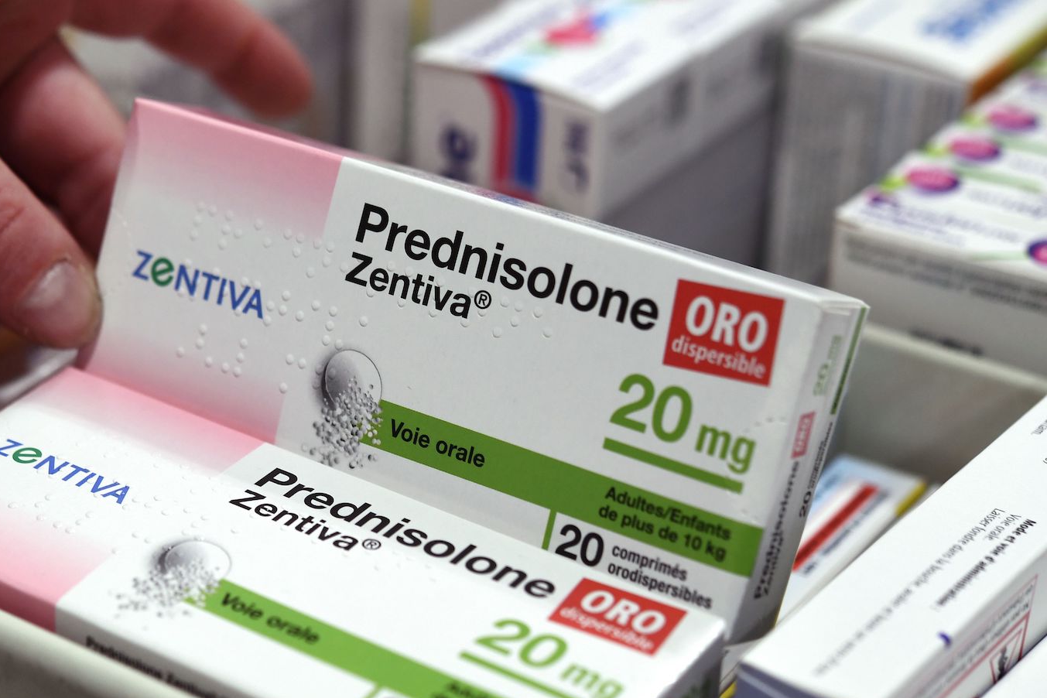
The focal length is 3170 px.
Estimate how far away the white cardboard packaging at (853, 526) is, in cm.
58.9
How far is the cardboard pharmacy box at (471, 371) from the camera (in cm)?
51.2
